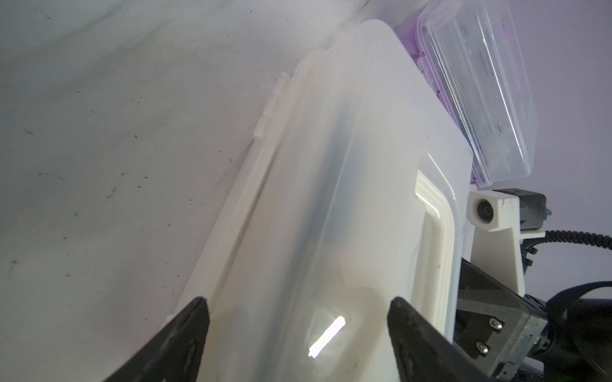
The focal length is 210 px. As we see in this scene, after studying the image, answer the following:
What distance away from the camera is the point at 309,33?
0.246m

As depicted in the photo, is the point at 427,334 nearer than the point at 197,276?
Yes

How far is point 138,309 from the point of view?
14.6 cm

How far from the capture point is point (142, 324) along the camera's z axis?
0.147 meters

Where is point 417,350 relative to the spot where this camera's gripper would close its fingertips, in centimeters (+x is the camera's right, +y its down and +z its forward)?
(4.0, 0.2, -2.2)

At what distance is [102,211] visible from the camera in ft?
0.457

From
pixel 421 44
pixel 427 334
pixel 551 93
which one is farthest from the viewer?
pixel 551 93

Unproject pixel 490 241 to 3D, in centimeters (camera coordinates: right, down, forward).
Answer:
(18.2, 4.7, 20.6)

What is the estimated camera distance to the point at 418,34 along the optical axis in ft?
0.869

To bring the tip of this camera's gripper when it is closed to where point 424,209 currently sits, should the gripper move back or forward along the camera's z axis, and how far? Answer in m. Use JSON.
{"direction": "forward", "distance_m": 0.053}

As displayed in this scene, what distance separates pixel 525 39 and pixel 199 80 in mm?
662

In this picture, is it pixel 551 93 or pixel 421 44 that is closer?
pixel 421 44

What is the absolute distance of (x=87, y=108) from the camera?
138 mm

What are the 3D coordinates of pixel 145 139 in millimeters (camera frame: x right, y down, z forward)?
(-113, -33, 154)

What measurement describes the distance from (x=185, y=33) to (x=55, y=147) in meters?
0.118

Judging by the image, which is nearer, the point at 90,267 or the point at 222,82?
the point at 90,267

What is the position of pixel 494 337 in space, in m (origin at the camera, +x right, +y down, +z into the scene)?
(0.153, 0.110, 0.169)

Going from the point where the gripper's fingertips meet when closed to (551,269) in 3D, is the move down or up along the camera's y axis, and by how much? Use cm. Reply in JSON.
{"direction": "down", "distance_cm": 12.9}

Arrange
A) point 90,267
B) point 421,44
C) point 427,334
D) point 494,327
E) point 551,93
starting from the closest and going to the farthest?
1. point 427,334
2. point 90,267
3. point 494,327
4. point 421,44
5. point 551,93

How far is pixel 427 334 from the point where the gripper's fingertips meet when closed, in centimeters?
4.9

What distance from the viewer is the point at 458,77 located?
280 mm

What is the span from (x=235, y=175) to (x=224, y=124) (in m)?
0.043

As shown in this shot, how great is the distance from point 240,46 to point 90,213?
17.1 cm

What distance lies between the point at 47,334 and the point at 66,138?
0.108 m

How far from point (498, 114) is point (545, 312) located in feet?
0.753

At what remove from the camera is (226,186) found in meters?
0.185

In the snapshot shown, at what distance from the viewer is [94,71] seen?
0.462 feet
